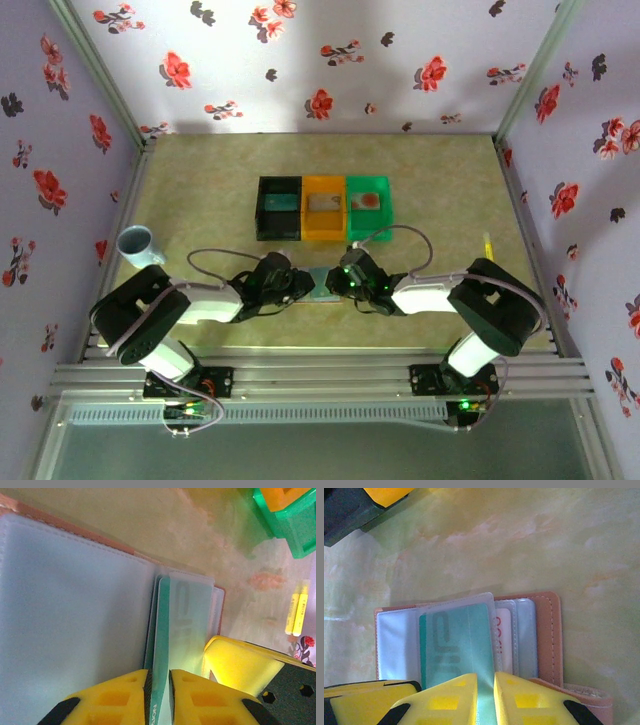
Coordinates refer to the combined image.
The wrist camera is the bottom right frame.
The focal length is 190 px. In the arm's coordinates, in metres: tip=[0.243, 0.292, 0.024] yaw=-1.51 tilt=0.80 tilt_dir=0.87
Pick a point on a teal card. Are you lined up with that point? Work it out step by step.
Teal card: at (455, 646)
Where the gripper would land if lowered vertically: (491, 680)
Offset right in the picture ~ -0.025 m
Offset up in the picture ~ 0.016 m
Picture right, in the arm's axes = (cos(yaw), sin(yaw)) = (cos(-1.51), sin(-1.51)) = (0.061, -0.998)
Picture up, in the arm's axes = (-sin(yaw), cos(yaw)) = (0.998, 0.061)
Move = offset right * picture right + offset up * picture up = -0.025 * (0.061, -0.998) + 0.016 * (0.998, 0.061) = (0.014, 0.026) m
Goal = tip + move = (0.243, 0.292) + (0.014, 0.026) = (0.257, 0.318) m
Length of the move = sqrt(0.014**2 + 0.026**2) = 0.030 m
Lined up (within 0.02 m)? 0.030 >= 0.02, so no
